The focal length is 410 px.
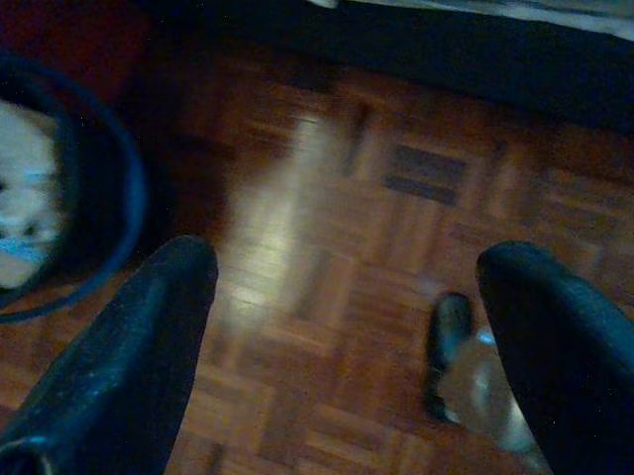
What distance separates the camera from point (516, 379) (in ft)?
0.274

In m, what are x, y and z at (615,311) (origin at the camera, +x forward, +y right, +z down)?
(0.064, 0.049, 0.012)

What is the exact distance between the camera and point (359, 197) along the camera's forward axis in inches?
26.01

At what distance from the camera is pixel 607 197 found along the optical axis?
61.9 cm

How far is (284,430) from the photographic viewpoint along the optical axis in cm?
66.3

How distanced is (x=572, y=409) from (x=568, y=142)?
0.692m

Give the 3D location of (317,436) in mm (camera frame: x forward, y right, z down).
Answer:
(655, 5, 334)

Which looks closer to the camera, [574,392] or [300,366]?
[574,392]

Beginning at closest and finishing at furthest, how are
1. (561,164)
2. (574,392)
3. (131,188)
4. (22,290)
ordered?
1. (574,392)
2. (22,290)
3. (131,188)
4. (561,164)

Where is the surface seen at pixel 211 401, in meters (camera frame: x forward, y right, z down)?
(0.681, -0.177, 0.285)

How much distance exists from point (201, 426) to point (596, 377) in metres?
0.734

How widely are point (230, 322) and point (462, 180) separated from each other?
0.453 meters

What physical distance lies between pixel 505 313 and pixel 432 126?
617 millimetres

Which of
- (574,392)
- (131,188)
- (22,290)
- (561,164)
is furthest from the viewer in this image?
(561,164)

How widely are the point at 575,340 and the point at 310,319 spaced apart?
61.2 centimetres

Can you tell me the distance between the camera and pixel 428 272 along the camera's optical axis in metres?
0.645

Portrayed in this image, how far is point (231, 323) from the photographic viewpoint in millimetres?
677

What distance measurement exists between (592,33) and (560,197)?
0.919 feet

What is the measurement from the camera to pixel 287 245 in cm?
66.9

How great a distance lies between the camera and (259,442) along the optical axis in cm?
66.8

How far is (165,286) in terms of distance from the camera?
0.236 feet

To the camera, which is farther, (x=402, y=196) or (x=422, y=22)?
(x=402, y=196)

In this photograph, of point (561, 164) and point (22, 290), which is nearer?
point (22, 290)
